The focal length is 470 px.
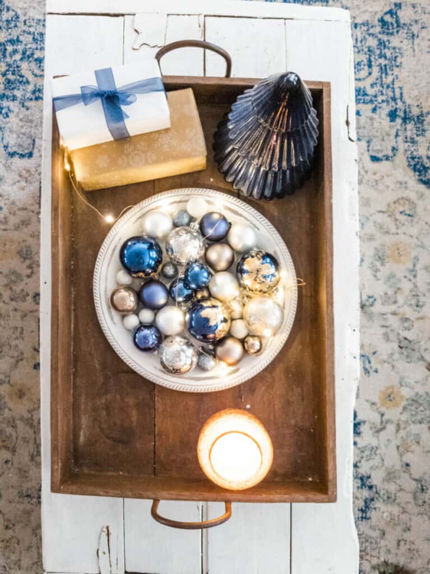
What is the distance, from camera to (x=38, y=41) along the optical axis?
1191 mm

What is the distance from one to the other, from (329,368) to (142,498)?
1.17ft

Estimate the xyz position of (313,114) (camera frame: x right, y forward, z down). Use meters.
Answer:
(0.14, 0.68, -0.25)

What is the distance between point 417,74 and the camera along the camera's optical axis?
3.93 feet

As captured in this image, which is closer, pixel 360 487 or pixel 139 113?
pixel 139 113

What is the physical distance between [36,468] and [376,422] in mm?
851

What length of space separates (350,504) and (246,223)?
20.8 inches

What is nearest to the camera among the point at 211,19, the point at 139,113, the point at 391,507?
the point at 139,113

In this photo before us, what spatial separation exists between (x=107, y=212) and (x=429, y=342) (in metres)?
0.84

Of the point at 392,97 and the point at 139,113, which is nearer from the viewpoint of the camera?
the point at 139,113

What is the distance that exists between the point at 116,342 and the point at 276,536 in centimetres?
46

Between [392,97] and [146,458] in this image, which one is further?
[392,97]

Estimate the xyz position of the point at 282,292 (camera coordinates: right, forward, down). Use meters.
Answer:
(0.11, 0.79, 0.01)

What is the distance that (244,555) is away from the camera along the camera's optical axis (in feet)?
2.83

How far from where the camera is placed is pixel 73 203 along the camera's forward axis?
830mm

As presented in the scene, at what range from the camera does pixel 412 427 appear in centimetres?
117

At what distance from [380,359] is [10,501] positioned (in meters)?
0.99

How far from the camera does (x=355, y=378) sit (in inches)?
33.5

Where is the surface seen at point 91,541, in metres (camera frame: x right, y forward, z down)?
(-0.22, 0.85, 0.46)

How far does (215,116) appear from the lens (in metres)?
0.84

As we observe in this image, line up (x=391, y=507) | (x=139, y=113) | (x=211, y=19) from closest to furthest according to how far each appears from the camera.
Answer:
1. (x=139, y=113)
2. (x=211, y=19)
3. (x=391, y=507)

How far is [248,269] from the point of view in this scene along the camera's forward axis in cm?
74

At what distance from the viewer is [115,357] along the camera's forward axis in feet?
2.70
